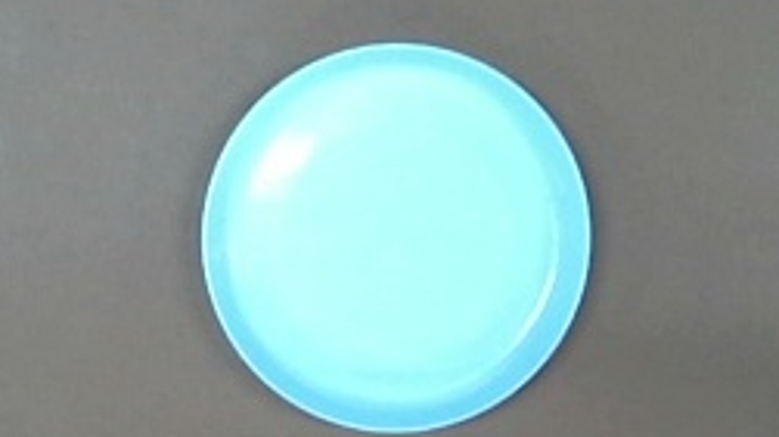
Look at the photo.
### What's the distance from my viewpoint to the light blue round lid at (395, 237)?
58.9 cm

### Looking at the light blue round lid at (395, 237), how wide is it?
18.5 cm

